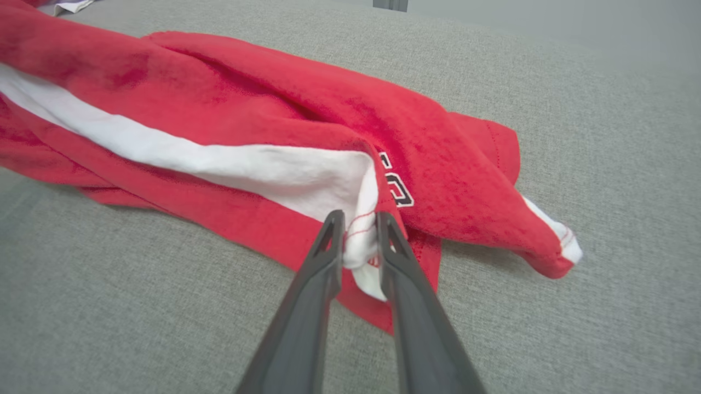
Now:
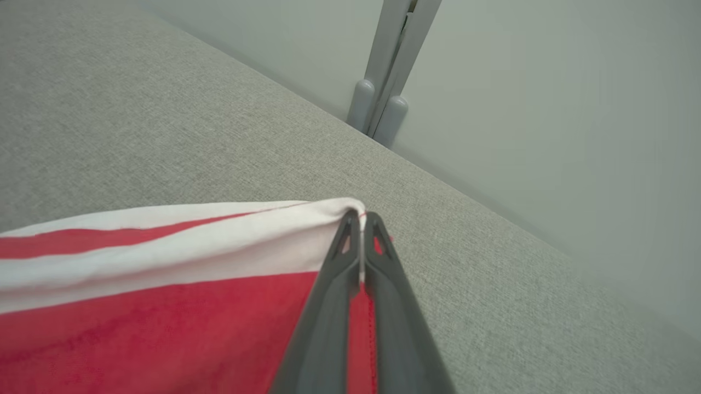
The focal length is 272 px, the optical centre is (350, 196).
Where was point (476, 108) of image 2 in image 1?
out of view
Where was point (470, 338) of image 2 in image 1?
[511, 56]
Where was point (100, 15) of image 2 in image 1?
out of view
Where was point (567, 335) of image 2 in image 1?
[581, 52]
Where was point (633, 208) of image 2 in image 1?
[632, 33]
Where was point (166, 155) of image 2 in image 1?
[282, 20]
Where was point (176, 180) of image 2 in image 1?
[294, 27]
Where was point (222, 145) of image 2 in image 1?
[311, 12]
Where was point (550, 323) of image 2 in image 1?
[566, 49]
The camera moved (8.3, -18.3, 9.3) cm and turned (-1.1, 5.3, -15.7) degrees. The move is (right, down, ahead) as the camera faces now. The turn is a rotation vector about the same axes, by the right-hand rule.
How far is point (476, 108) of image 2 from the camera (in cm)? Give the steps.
In image 1: out of view, so can't triangulate
Estimated depth: about 43.7 cm
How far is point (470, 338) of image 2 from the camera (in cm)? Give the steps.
In image 1: (511, 56)
Lens distortion: small
Without the rotation = (511, 56) rotated by (1.1, -5.3, 15.7) degrees = (510, 101)
Disparity in y = 101 - 338 = -237 px
Pixels from centre = 101 - 196 = -95 px
Depth = (focal length * move down - pixels from centre * move ahead) / disparity = (272 * (-18.3) - (-95) * 9.3) / (-237) = (-4977.6 - (-883.5)) / (-237) = -4094.1 / (-237) = 17.3 cm
